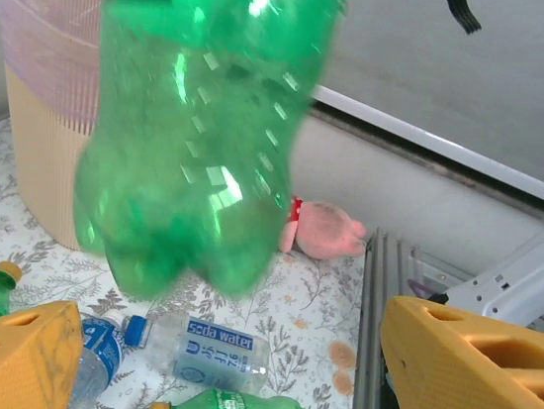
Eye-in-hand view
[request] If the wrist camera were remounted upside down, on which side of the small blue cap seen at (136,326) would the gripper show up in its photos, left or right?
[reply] Left
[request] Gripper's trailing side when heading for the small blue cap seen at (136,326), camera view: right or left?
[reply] Right
